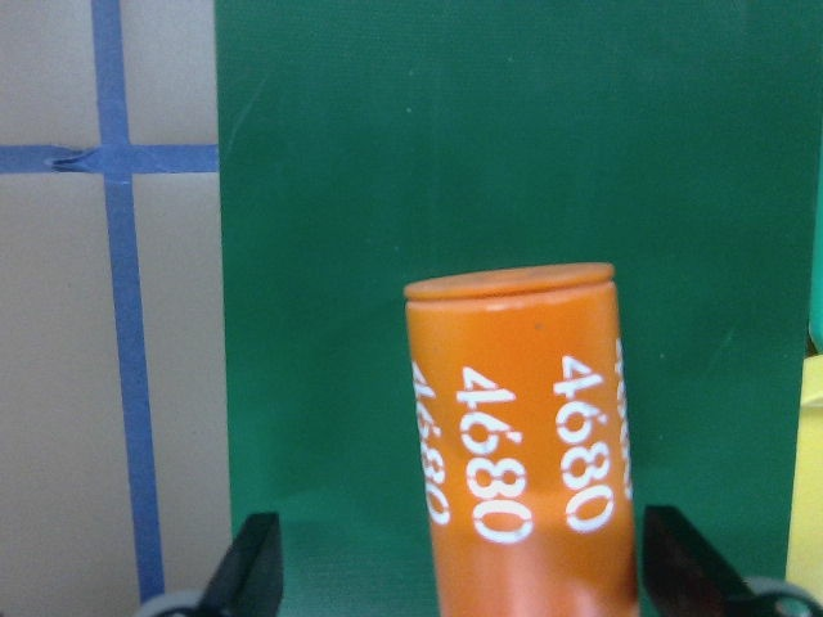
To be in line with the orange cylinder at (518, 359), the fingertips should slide 0.01 m to the right.
